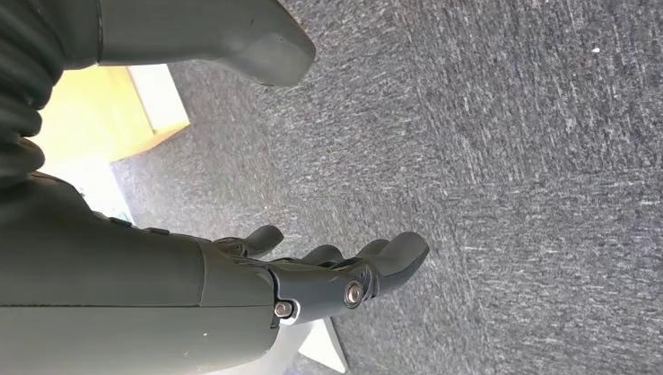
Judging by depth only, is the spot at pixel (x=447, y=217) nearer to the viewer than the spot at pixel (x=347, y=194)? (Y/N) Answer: Y.
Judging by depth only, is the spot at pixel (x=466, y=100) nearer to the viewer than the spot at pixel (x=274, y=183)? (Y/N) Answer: Y.
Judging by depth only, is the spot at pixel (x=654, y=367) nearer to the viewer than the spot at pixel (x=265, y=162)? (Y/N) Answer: Y.
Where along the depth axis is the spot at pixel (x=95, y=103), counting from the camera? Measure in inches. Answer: 54.4 inches.
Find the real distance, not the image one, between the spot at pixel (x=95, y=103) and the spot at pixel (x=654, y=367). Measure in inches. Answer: 66.4 inches.
